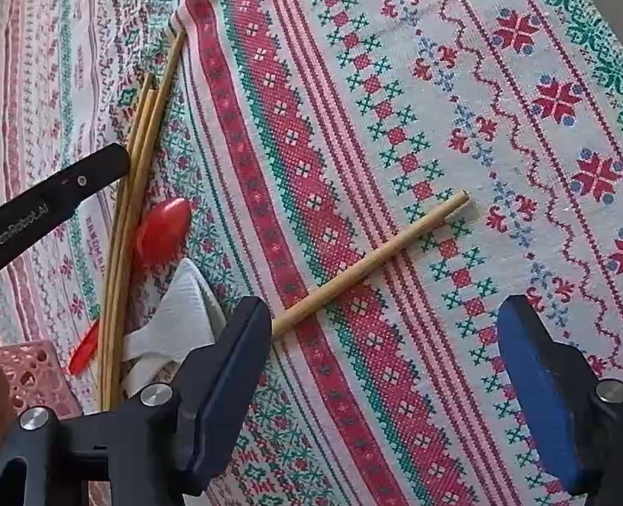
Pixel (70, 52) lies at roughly 30.6 centimetres from the camera.
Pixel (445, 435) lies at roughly 15.7 centimetres from the camera.
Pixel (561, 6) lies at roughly 12.0 centimetres from the camera.
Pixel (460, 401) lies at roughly 15.3 centimetres from the camera.
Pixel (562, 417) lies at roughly 7.0 centimetres from the camera.
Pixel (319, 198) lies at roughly 17.6 centimetres from the camera.
